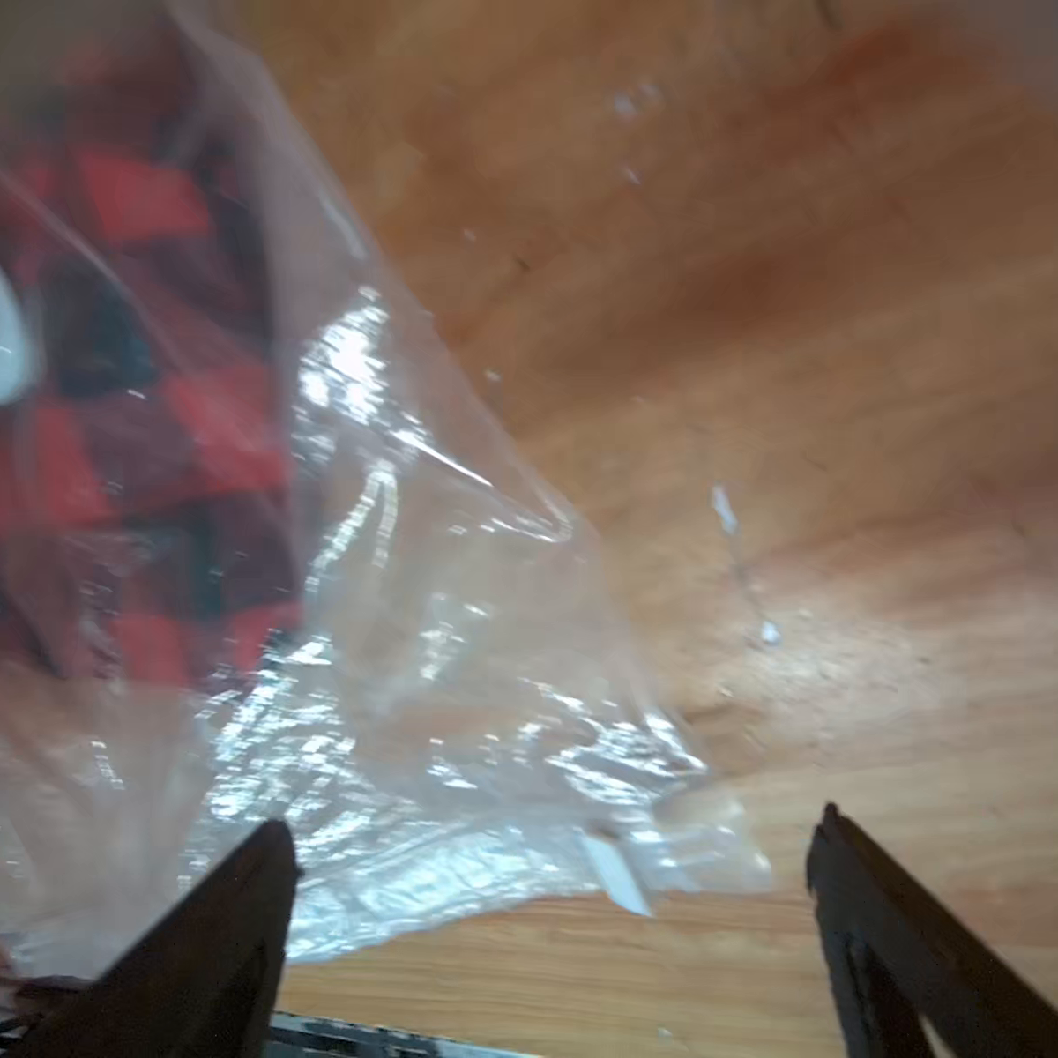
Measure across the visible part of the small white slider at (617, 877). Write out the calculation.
Real span ≈ 2.9 cm
Opposite edges: (596, 834), (634, 913)
Span in the image = √((634 − 596)² + (913 − 834)²) = 88 px
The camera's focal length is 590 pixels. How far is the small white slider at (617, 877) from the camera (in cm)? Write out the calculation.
Distance = focal length × real span ÷ span in the image = 590 × 2.9 ÷ 88 = 19.4 cm
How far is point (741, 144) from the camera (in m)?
0.14
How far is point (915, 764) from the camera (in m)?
0.15
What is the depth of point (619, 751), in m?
0.19
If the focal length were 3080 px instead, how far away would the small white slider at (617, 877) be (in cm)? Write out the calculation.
Distance = focal length × real span ÷ span in the image = 3080 × 2.9 ÷ 88 = 101.5 cm
